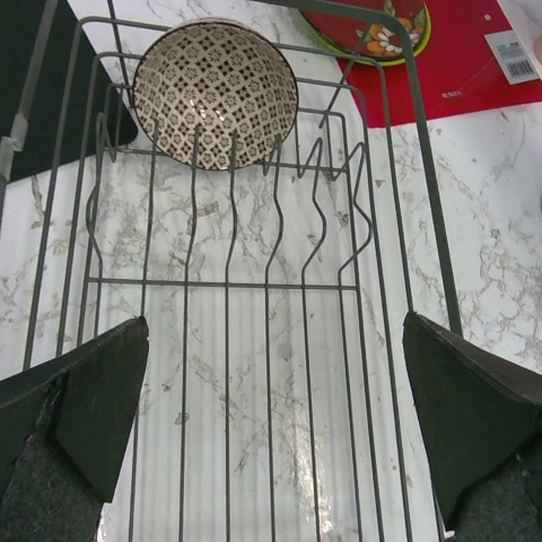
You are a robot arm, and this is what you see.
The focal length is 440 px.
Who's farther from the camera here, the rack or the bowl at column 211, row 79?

the rack

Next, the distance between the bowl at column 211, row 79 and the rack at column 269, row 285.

approx. 6.3 inches

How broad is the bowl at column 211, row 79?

approx. 4.3 inches

